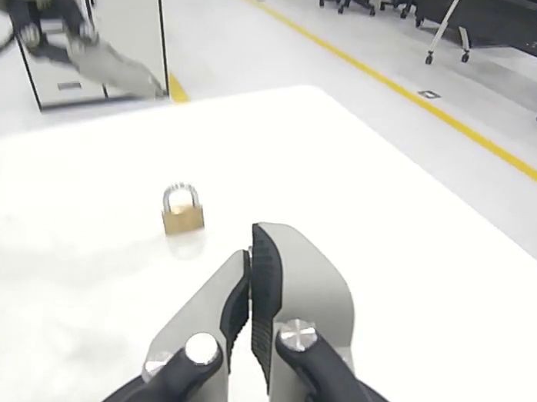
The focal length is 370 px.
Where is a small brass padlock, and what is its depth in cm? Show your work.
Pixel: (182, 210)
Opposite edges: (161, 211), (201, 205)
Apparent size = √((201 − 161)² + (211 − 205)²) = 40 px
Actual size ≈ 4.2 cm
Distance from the camera = focal length × actual size / apparent size = 370 × 4.2 / 40 = 38.9 cm
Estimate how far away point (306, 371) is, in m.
0.08
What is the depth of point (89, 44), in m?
0.21
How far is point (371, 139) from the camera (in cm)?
55.2
